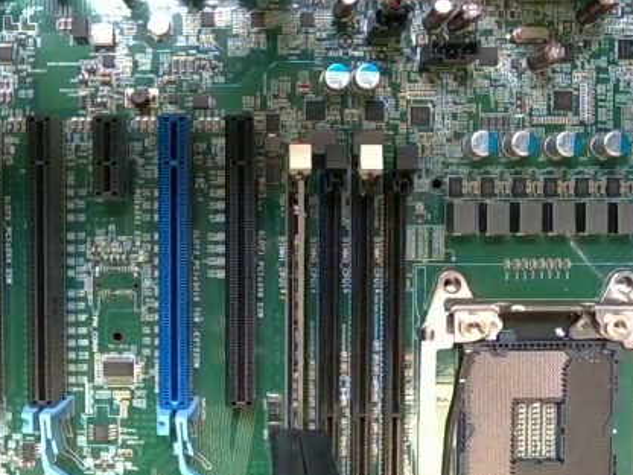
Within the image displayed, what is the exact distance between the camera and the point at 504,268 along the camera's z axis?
0.658 ft

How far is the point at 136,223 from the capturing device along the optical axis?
188mm

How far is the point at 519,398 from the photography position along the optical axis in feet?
0.661

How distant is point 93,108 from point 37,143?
0.021 metres

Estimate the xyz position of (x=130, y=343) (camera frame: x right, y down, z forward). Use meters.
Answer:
(-0.060, 0.034, 0.189)

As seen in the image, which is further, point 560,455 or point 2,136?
point 560,455

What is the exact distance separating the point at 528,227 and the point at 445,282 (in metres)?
0.031

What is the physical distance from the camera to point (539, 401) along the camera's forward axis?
0.202 metres

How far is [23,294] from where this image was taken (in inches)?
7.26

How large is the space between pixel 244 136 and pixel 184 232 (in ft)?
0.115

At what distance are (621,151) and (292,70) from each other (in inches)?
4.16

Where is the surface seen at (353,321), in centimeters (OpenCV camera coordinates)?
(1.2, 2.7, 19.5)

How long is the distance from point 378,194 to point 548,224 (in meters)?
0.055

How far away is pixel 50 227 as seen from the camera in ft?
0.598

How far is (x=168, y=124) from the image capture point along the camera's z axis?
18.1cm

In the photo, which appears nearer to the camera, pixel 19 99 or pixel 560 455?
pixel 19 99

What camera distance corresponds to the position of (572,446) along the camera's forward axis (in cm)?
20.4

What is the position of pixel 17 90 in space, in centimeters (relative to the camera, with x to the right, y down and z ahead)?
(-9.6, -4.7, 18.2)

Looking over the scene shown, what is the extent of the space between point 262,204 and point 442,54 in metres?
0.072

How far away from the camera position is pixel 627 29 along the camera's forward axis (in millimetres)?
202
